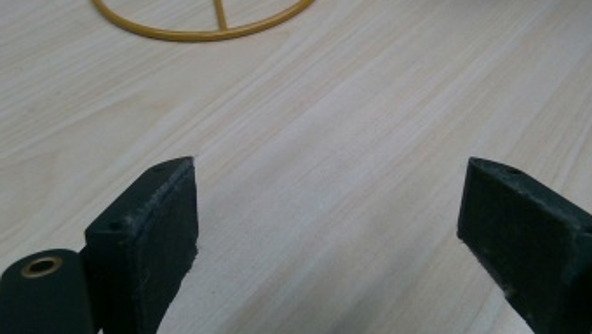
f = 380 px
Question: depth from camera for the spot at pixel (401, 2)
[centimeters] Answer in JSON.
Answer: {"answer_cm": 23.5}

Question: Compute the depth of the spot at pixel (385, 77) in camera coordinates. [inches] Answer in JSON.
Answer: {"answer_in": 7.8}

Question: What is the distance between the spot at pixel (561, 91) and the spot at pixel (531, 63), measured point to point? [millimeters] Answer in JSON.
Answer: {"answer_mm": 23}

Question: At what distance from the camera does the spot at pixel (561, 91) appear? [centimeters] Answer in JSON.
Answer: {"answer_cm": 19.1}

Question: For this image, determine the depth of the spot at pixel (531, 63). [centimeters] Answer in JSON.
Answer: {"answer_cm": 20.3}

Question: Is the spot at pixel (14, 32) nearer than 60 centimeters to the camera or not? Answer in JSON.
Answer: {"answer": true}

